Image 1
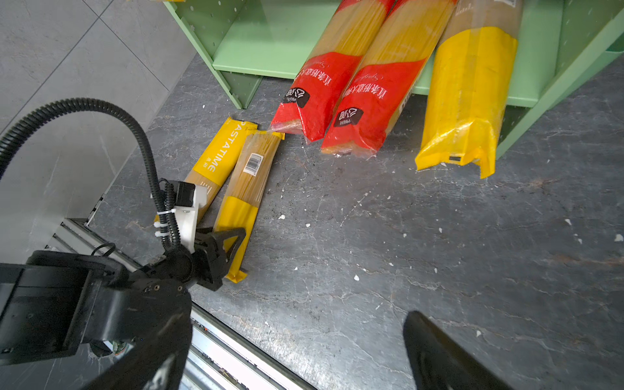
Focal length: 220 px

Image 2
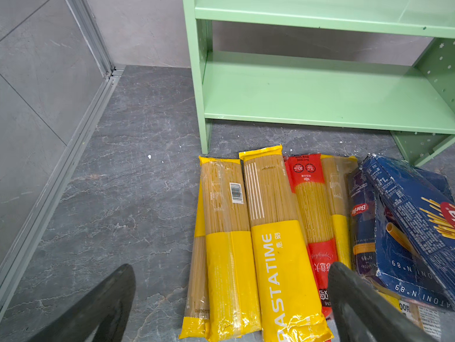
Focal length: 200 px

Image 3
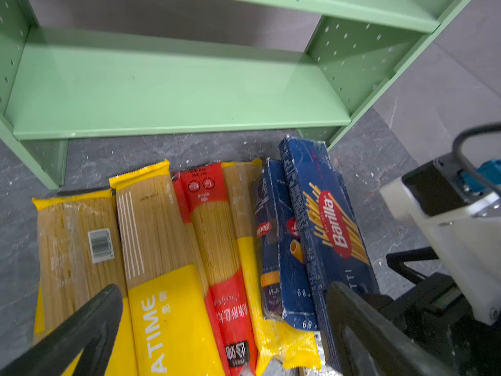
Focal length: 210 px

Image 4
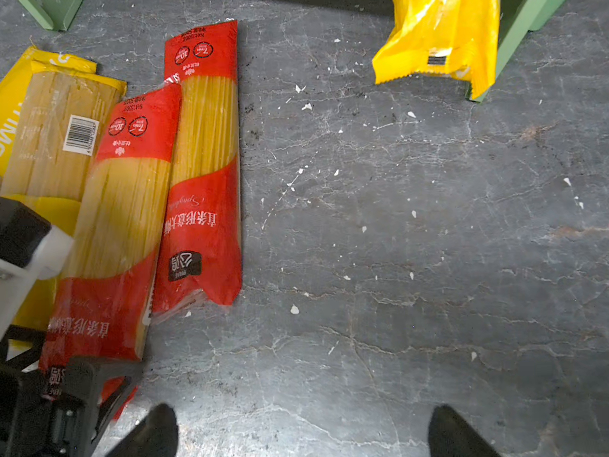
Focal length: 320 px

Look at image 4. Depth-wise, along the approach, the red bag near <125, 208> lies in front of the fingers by 202 mm.
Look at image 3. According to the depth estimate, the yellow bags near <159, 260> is 261 mm from the camera.
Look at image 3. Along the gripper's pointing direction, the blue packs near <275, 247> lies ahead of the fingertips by 146 mm.
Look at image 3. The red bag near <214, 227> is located 224 mm from the end effector's fingertips.
